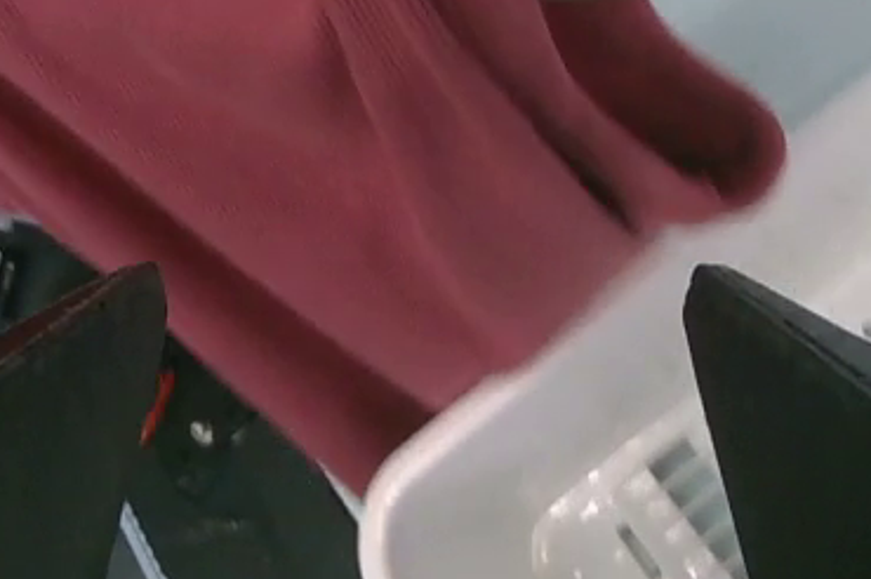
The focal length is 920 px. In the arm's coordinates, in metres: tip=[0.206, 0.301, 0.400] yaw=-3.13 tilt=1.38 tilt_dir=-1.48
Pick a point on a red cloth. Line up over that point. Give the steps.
Red cloth: at (85, 12)
Spot straight below the gripper: (712, 522)
Gap right in the image ≈ -0.076 m
Gap up in the image ≈ 0.069 m
Image right, in the arm's axes = (cos(yaw), sin(yaw)) = (cos(-3.13), sin(-3.13)) = (-1.000, -0.012)
Image up, in the arm's axes = (-sin(yaw), cos(yaw)) = (0.012, -1.000)
Move = gap right × image right + gap up × image up = -0.076 × (-1.000, -0.012) + 0.069 × (0.012, -1.000) = (0.077, -0.068) m
Target = tip + move = (0.206, 0.301) + (0.077, -0.068) = (0.283, 0.233) m
Length of the move = √(0.077² + (-0.068)²) = 0.103 m
Lined up already (within 0.02 m)? 0.103 ≥ 0.02, so no
